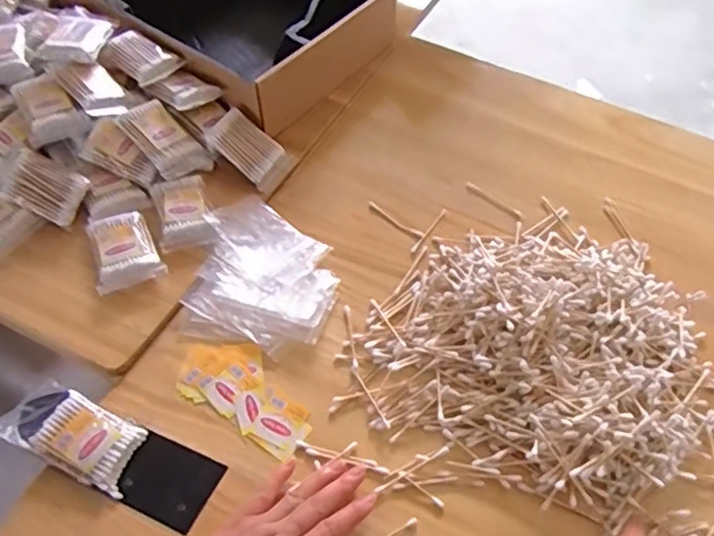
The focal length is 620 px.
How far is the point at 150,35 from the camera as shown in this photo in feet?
2.454

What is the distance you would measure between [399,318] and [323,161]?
240mm

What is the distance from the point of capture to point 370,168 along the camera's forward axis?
2.424 ft

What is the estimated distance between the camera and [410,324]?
23.27 inches

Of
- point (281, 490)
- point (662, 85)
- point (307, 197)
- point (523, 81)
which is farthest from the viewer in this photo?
point (662, 85)

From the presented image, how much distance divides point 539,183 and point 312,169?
26.4 centimetres

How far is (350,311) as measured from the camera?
612mm

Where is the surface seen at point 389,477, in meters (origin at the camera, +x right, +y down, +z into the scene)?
(0.027, 0.175, 0.514)

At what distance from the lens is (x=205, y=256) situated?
64.3cm

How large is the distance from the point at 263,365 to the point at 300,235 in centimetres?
14.9

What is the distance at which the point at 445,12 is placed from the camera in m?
1.689

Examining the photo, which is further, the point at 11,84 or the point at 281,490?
the point at 11,84

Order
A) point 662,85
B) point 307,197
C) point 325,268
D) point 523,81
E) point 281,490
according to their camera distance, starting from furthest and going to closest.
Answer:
point 662,85 → point 523,81 → point 307,197 → point 325,268 → point 281,490

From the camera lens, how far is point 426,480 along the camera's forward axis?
51.2 centimetres

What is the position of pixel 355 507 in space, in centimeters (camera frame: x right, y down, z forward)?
(-0.1, 18.7, 48.1)

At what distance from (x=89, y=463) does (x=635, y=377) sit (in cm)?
45.8

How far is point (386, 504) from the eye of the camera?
502 mm

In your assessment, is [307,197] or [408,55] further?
[408,55]

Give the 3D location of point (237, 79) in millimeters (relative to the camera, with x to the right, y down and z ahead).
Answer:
(-140, -221, 750)

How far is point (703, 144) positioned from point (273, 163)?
1.675 feet

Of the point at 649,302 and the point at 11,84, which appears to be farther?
the point at 11,84

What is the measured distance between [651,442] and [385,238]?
32.4cm

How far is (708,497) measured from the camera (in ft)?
1.668
